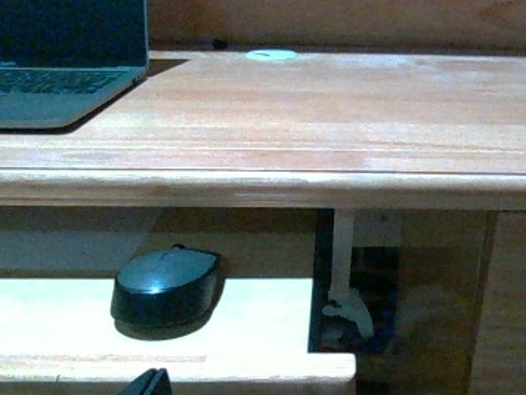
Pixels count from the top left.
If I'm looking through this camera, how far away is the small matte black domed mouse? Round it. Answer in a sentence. Measured from the camera, the small matte black domed mouse is 0.35 m away.
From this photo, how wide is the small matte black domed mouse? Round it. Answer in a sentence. The width of the small matte black domed mouse is 0.06 m.
